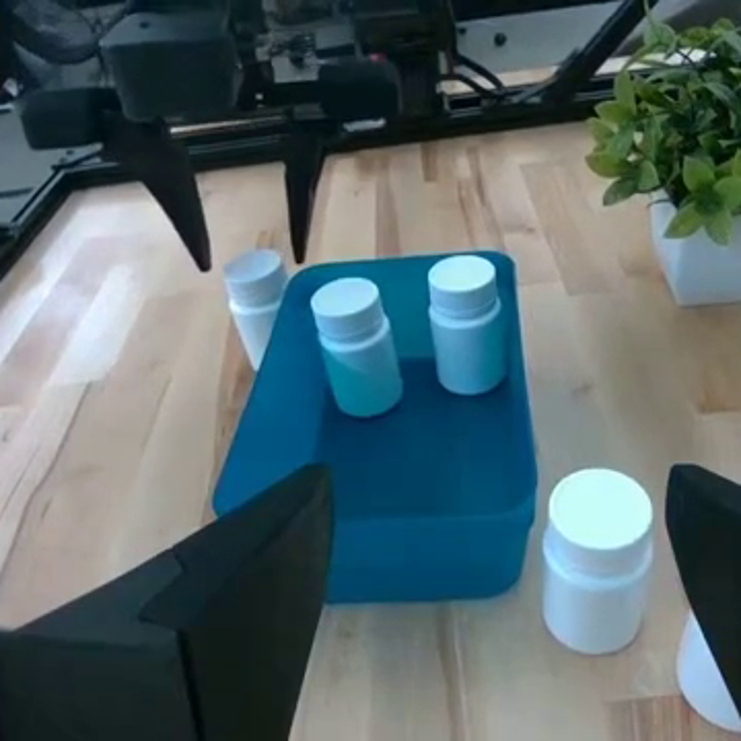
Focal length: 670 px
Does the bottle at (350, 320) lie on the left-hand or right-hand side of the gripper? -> Left
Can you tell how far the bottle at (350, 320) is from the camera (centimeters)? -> 33.7 centimetres
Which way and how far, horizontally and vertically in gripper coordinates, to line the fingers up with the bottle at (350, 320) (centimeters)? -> 5.7 centimetres left / 3.1 centimetres down
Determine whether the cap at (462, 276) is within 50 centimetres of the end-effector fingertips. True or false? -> True
